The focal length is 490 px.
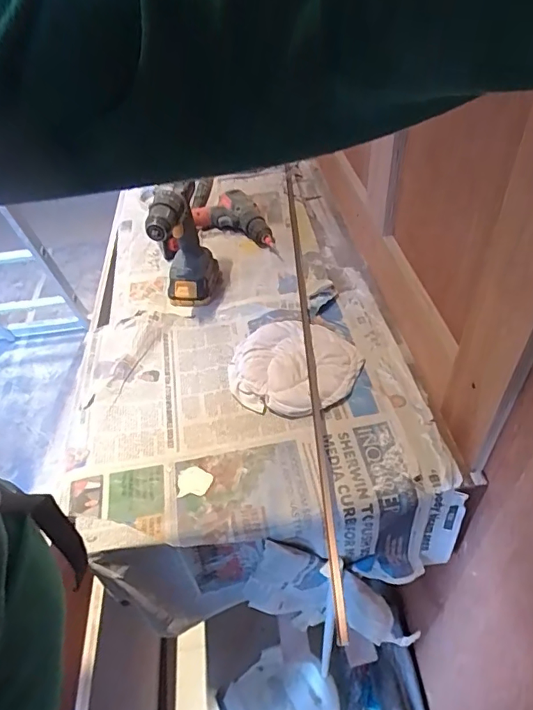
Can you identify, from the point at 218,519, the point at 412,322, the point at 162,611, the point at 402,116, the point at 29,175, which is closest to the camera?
the point at 402,116

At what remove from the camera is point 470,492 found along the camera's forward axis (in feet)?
2.004

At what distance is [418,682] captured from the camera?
1021 mm

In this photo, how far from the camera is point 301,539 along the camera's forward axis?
0.643 metres

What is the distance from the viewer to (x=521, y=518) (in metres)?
0.551

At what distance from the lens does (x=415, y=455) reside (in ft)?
2.115

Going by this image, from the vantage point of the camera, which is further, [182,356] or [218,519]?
[182,356]

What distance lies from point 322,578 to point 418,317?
421mm

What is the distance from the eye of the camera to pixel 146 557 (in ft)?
2.041

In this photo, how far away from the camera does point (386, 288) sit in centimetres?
85.0

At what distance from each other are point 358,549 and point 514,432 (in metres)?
0.256

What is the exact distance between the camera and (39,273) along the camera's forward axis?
2.191 meters

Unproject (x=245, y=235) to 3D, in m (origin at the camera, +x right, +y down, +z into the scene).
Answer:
(-0.044, -0.249, 1.019)

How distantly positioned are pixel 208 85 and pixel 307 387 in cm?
53.1

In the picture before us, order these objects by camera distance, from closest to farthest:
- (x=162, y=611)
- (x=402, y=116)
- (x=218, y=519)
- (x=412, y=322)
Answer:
(x=402, y=116) < (x=218, y=519) < (x=162, y=611) < (x=412, y=322)

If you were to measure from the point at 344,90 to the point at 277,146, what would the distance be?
0.039 m

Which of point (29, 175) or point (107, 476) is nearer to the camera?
point (29, 175)

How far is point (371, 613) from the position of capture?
2.450 feet

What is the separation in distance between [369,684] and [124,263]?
3.363 feet

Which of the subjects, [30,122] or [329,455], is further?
[329,455]

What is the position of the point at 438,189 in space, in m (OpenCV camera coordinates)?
(0.232, -0.223, 0.662)

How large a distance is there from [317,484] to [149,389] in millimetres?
299

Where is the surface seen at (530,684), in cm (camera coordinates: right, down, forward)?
(31.2, 39.0, 58.0)
